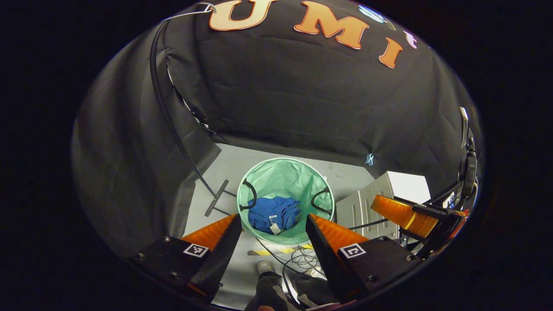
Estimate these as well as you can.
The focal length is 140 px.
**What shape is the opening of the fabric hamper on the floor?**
The opening of the hamper is round.

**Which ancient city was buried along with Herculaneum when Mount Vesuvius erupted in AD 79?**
Pompeii

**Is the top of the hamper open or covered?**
The top of the hamper is open.

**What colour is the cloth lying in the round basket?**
The cloth in the basket is blue.

**Pixel (338, 182) and the green laundry hamper at (285, 173): which is further from the camera? Answer in a sentence.**
When pixel (338, 182) and the green laundry hamper at (285, 173) are compared by camera distance, the farther is pixel (338, 182).

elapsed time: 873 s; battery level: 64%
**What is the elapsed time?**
873 s

